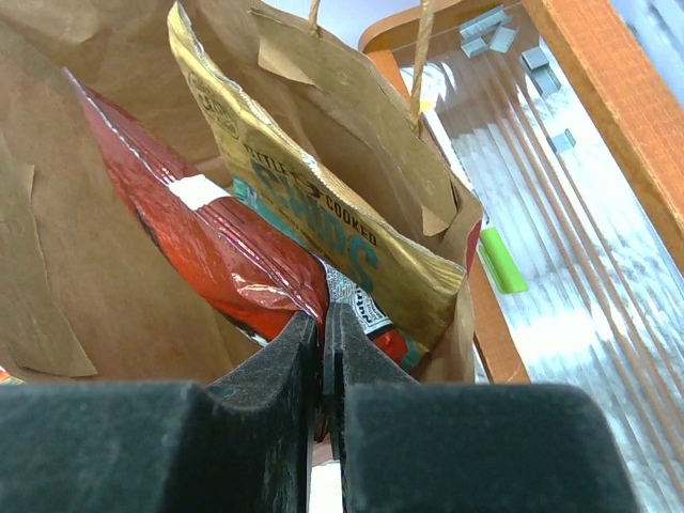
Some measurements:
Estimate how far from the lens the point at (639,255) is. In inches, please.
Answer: About 9.4 inches from the camera.
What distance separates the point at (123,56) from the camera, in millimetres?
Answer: I'd estimate 291 millimetres.
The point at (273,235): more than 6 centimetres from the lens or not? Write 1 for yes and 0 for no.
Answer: 1
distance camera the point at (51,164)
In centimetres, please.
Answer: It's 29.4 centimetres away.
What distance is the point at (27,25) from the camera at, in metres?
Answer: Roughly 0.257 metres from the viewpoint.
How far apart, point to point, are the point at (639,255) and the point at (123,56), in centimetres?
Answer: It's about 35.7 centimetres.
